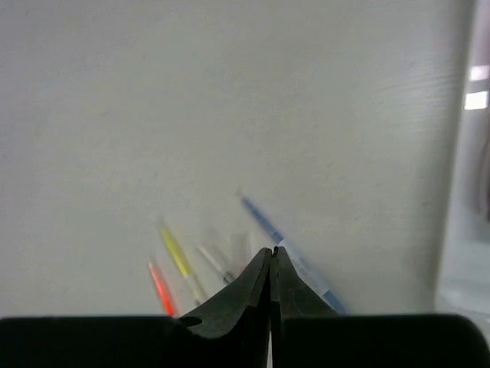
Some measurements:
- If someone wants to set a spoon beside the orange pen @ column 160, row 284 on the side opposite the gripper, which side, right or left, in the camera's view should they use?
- Left
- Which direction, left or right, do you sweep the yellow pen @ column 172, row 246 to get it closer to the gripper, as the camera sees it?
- Right
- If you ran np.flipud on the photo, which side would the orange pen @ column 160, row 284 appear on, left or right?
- Left
